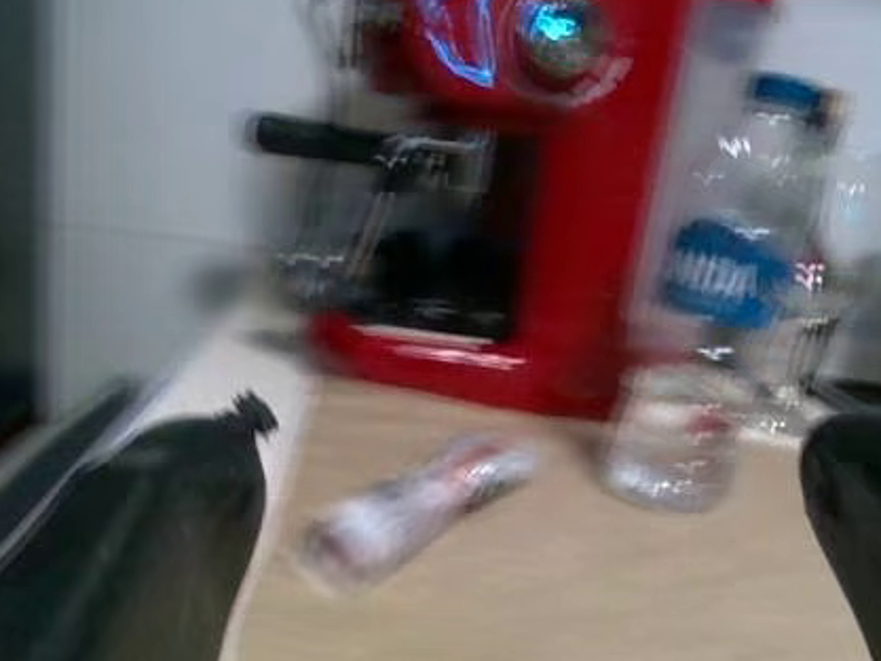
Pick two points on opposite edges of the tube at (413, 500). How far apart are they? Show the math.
True size ≈ 3.0 cm
Edge pixels: (401, 476), (434, 539)
Size in pixels = √((434 - 401)² + (539 - 476)²) = 71 px
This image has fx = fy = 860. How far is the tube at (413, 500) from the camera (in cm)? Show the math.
Depth = focal length × true size / size in pixels = 860 × 3.0 / 71 = 36.3 cm
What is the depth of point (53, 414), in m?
0.682
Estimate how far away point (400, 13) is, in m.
0.484
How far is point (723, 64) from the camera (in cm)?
48.6
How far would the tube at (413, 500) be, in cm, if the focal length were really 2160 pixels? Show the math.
Depth = focal length × true size / size in pixels = 2160 × 3.0 / 71 = 91.3 cm
